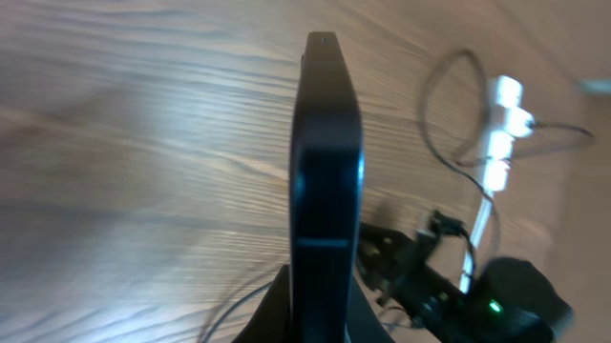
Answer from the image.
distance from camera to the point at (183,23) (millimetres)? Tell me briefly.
288 mm, roughly.
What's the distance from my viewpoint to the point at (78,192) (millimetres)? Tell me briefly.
Around 262 mm.
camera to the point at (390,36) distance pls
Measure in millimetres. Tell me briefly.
It's roughly 427 mm from the lens.
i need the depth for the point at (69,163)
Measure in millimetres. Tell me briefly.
About 256 mm.
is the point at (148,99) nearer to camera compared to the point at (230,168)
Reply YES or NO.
YES
